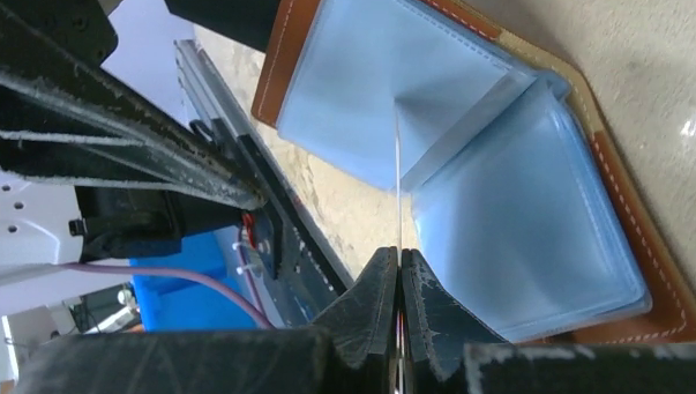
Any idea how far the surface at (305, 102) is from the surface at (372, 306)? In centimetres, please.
10.2 centimeters
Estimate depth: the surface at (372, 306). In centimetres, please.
9.5 centimeters
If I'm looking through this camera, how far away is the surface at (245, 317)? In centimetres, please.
65.0 centimeters
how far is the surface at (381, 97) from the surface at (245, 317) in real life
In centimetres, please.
53.8 centimeters
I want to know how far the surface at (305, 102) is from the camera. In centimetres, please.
17.9 centimeters
